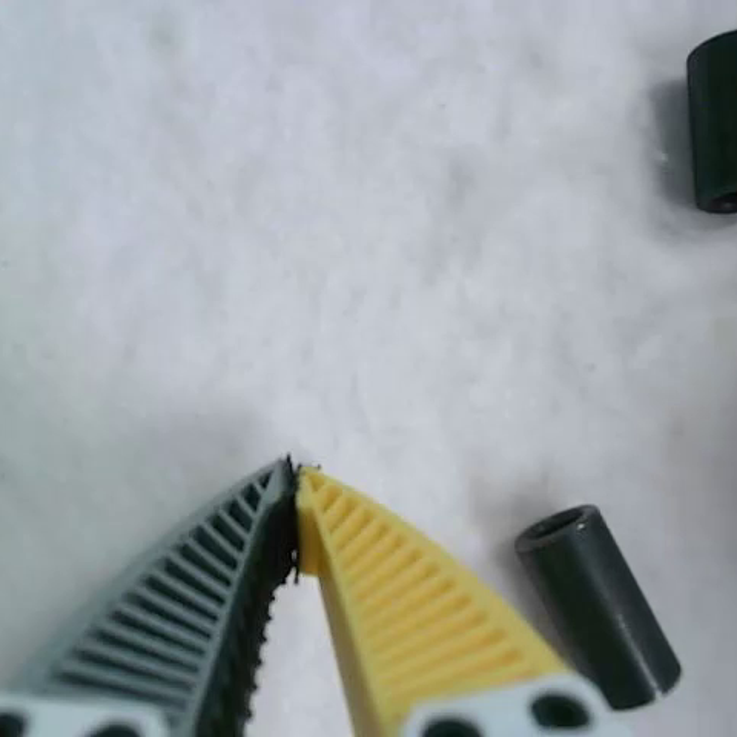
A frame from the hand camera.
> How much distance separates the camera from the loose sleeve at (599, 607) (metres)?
It's 0.128 metres away.
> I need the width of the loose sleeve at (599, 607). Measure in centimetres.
The loose sleeve at (599, 607): about 1.7 centimetres.
